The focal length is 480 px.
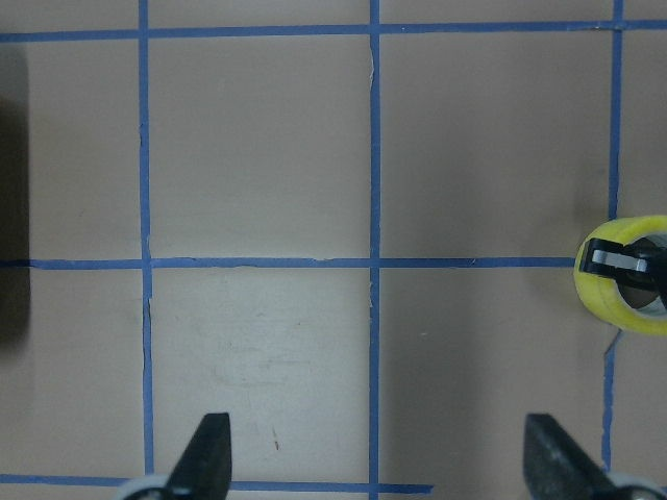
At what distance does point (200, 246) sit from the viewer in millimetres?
508

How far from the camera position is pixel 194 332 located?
512 mm

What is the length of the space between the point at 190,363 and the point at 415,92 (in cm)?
36.7

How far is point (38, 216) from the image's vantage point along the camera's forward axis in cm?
51.4

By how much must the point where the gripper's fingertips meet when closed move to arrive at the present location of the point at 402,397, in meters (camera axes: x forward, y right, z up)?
(0.345, 0.057, -0.095)

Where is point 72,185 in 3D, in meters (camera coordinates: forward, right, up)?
(0.511, -0.279, 0.070)

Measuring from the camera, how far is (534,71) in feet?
1.597

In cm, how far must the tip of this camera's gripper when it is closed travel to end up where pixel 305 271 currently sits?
34.9

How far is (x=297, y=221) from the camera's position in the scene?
1.649ft

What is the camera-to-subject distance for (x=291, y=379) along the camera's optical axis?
0.510 meters

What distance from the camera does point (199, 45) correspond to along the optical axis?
0.499m

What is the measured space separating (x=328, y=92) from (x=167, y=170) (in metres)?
0.187

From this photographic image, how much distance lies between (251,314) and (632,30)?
481 mm

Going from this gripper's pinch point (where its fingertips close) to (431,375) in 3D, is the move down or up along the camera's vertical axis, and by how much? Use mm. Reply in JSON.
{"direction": "down", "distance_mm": 71}

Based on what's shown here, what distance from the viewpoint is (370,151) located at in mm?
497

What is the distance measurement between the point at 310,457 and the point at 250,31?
1.472ft

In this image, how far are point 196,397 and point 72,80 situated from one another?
35.9 centimetres

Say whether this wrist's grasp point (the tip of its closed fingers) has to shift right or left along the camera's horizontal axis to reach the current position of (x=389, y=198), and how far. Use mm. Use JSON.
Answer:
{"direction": "right", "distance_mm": 42}

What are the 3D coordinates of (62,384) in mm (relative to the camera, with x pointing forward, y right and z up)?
(520, -296, -143)

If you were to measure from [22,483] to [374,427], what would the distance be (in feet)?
1.284

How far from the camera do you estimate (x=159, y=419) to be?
0.517 m

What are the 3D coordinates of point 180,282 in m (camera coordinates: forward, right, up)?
(0.510, -0.164, -0.033)
